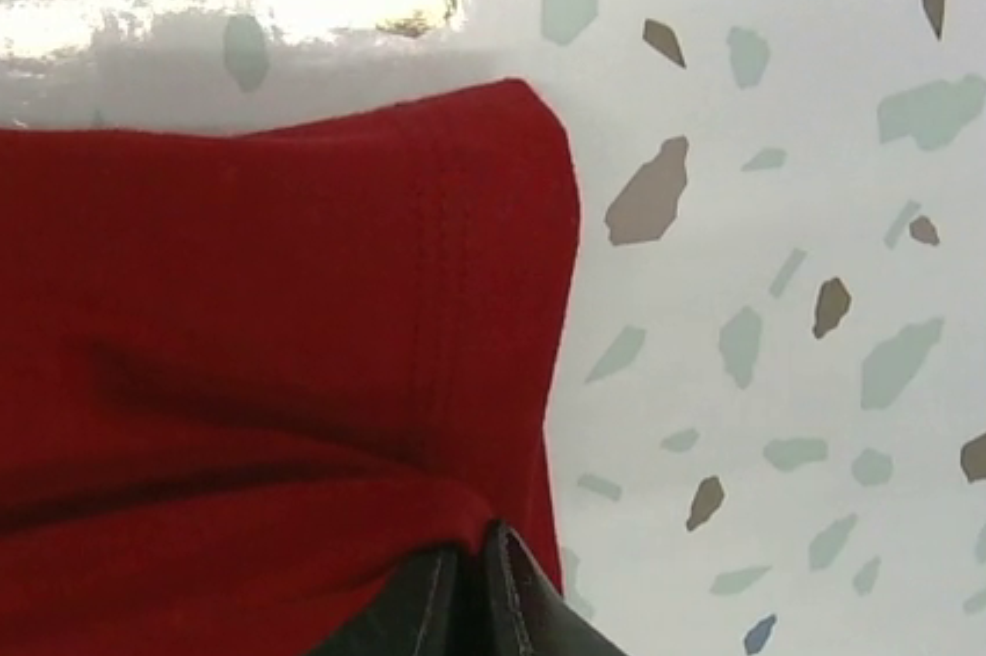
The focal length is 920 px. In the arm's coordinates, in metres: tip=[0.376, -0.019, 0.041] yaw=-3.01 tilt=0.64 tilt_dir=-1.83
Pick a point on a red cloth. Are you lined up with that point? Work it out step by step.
Red cloth: pixel (96, 413)
Spot straight below the gripper: (448, 519)
Offset right in the image ≈ -0.057 m
Offset up in the image ≈ 0.022 m
Image right, in the arm's axes = (cos(yaw), sin(yaw)) = (cos(-3.01), sin(-3.01)) = (-0.991, -0.131)
Image up, in the arm's axes = (-sin(yaw), cos(yaw)) = (0.131, -0.991)
Move = offset right * image right + offset up * image up = -0.057 * (-0.991, -0.131) + 0.022 * (0.131, -0.991) = (0.059, -0.014) m
Goal = tip + move = (0.376, -0.019) + (0.059, -0.014) = (0.435, -0.033) m
Length of the move = sqrt(0.059^2 + (-0.014)^2) = 0.061 m
Lined up (within 0.02 m)? 0.061 >= 0.02, so no
